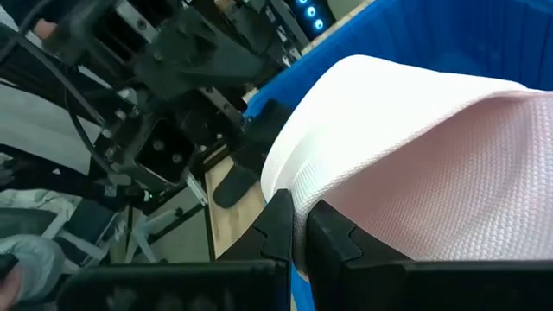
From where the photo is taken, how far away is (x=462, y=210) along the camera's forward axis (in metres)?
0.142

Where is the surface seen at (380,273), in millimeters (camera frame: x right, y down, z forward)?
(17, 20, 46)

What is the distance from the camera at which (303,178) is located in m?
0.099

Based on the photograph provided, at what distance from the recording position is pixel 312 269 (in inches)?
3.41

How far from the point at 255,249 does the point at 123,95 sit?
18.3 centimetres

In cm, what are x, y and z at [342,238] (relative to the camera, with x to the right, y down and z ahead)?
(1.6, 2.1, 6.9)

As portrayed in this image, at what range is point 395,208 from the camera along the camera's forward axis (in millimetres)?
150

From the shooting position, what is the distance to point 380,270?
0.152ft

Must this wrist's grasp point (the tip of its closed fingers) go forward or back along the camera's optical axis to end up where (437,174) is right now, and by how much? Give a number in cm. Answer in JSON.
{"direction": "forward", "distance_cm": 3.7}

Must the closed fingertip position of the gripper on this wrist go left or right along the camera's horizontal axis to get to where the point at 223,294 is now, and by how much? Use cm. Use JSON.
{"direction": "left", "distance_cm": 1.7}

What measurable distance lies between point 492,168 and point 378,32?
1.421 ft

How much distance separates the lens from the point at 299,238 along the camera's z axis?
0.093m

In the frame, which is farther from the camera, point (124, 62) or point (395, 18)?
point (395, 18)

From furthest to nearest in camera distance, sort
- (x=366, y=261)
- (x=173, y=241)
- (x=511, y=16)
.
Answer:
(x=173, y=241) > (x=511, y=16) > (x=366, y=261)

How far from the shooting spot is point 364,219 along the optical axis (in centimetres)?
14.8

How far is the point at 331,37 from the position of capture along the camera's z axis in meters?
0.503

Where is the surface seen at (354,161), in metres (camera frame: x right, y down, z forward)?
(0.026, 0.002, 0.091)

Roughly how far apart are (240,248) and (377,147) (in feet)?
0.183

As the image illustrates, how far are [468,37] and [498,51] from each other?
2.62 inches

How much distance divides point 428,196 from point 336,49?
16.45 inches

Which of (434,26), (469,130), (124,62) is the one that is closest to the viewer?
(469,130)

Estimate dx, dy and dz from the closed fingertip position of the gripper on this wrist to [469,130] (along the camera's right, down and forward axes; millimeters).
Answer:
(85, -30, 27)

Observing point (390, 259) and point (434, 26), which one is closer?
point (390, 259)

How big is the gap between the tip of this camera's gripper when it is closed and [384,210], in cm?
6.3

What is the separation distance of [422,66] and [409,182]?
0.522 m

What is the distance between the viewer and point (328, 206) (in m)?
0.088

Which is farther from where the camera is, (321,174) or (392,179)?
(392,179)
